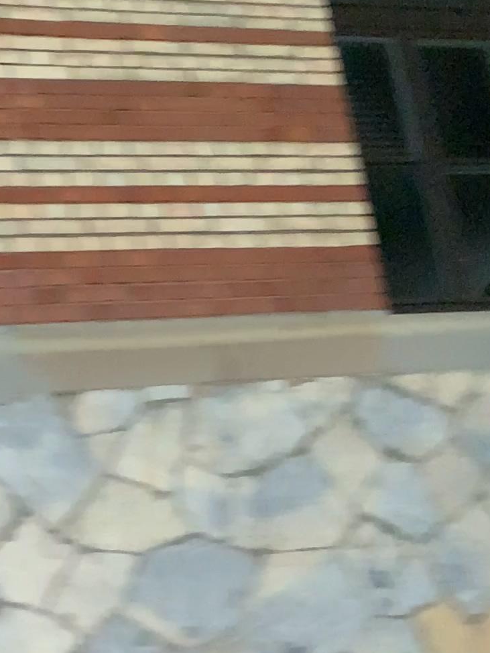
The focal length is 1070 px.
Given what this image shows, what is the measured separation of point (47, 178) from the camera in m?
4.26

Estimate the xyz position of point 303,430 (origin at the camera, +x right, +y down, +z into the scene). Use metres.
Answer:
(0.22, 0.39, 4.13)

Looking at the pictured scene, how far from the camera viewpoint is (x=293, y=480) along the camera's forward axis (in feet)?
13.3

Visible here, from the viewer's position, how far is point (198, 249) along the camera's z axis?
4.35 meters

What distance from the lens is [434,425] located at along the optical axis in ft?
14.2

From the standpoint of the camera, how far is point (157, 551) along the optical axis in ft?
12.5

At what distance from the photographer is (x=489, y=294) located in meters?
5.03

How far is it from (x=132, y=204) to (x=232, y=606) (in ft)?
5.28

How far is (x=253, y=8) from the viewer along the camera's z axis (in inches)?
190

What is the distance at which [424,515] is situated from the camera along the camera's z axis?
4171 millimetres

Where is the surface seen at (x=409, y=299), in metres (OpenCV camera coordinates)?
(0.73, -0.12, 4.85)

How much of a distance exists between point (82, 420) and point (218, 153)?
1.35 metres

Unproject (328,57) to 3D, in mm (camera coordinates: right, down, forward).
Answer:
(382, -1218, 4844)

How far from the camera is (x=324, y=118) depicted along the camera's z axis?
4733mm
